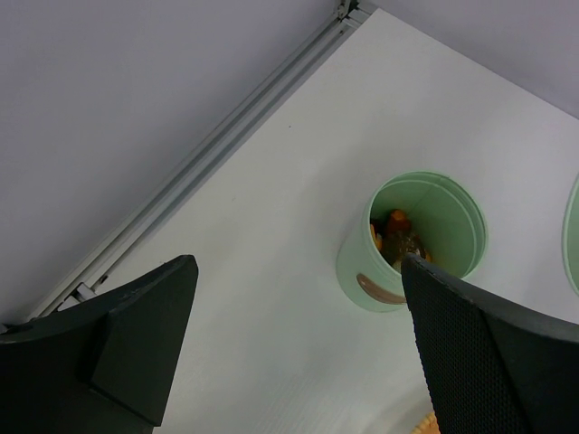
the aluminium frame rail @ (208, 154) vs the tub @ (411, 240) nearer camera - the tub
depth at the point at (101, 319) - 8 centimetres
the point at (179, 219) depth from viewpoint - 45 centimetres
farther item, the point at (415, 62) vs the point at (218, 165) - the point at (415, 62)
farther item, the point at (136, 128) vs the point at (222, 141) - the point at (222, 141)
camera range to the point at (347, 61) - 56 centimetres
